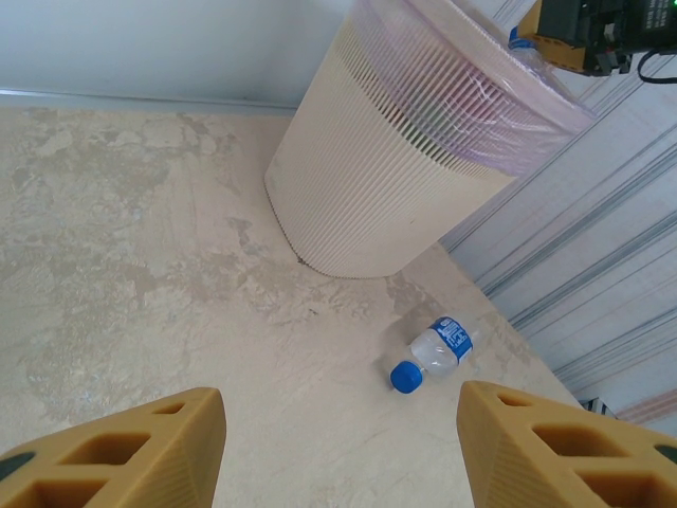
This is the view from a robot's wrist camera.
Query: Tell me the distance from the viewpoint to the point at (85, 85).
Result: 54.2 cm
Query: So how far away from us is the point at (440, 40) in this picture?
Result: 32.5 cm
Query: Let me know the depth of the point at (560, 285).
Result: 70.7 cm
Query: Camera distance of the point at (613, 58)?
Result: 40.0 cm
